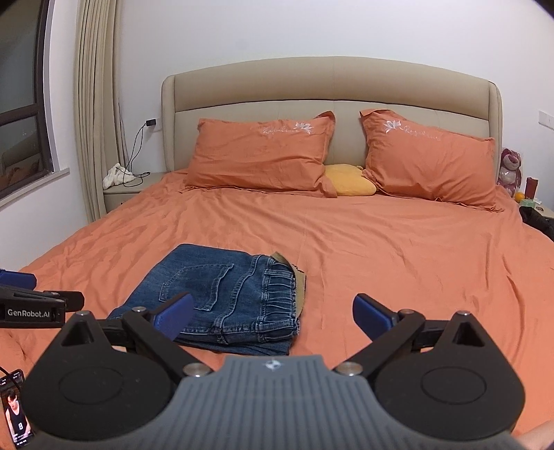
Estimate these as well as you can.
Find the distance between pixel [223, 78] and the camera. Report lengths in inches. 46.4
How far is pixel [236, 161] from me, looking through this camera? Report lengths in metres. 1.040
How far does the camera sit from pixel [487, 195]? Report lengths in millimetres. 851
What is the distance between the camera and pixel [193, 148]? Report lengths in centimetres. 132.7
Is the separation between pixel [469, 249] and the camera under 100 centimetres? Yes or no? yes
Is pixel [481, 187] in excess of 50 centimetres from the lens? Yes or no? yes
